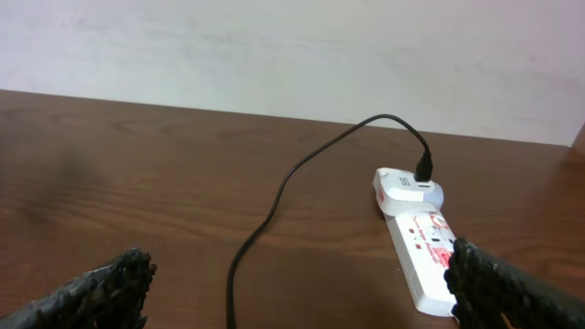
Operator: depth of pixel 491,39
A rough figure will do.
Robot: The camera is 21 inches from pixel 491,39.
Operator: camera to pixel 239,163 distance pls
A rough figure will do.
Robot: Somewhere near 18 inches.
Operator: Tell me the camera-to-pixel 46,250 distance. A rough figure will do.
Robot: That's 11 inches.
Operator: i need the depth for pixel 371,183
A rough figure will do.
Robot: Somewhere near 17 inches.
